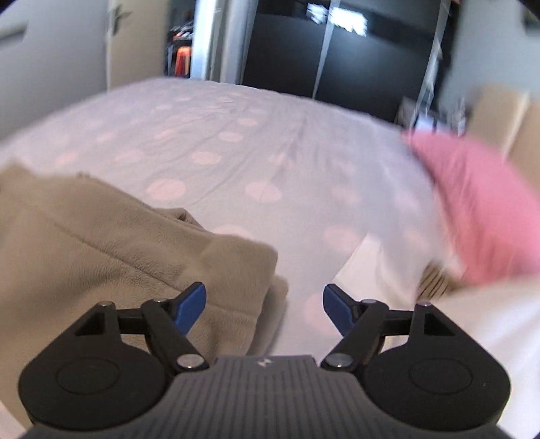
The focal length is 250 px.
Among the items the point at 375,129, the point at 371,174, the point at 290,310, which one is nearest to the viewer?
the point at 290,310

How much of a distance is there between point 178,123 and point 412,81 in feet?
6.676

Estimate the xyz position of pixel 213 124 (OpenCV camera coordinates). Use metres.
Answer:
(-0.165, -0.320, 0.720)

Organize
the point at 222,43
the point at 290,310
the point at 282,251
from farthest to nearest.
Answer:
1. the point at 222,43
2. the point at 282,251
3. the point at 290,310

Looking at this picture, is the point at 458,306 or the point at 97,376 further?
the point at 458,306

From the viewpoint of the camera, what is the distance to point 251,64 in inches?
78.88

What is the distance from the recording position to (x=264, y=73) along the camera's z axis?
202.8cm

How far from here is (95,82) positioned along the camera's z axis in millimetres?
1489

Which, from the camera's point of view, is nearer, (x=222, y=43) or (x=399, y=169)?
(x=399, y=169)

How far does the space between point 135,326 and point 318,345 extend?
0.247 metres

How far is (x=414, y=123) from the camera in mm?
1253

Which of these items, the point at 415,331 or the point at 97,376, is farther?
the point at 415,331

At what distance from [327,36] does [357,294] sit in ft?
7.237

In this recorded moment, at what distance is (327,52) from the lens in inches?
68.65

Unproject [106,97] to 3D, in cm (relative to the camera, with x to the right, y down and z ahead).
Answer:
(-77.0, -62.9, 91.1)

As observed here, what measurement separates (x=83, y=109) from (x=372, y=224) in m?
1.157

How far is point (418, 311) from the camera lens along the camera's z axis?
0.258 feet

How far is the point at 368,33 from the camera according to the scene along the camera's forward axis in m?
1.521

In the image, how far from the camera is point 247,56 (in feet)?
6.440

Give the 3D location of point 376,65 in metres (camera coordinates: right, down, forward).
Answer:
(0.933, -1.392, 1.672)

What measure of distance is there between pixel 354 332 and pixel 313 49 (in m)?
2.350

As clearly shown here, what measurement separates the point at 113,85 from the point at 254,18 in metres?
1.393

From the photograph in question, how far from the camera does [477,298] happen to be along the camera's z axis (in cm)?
19.4
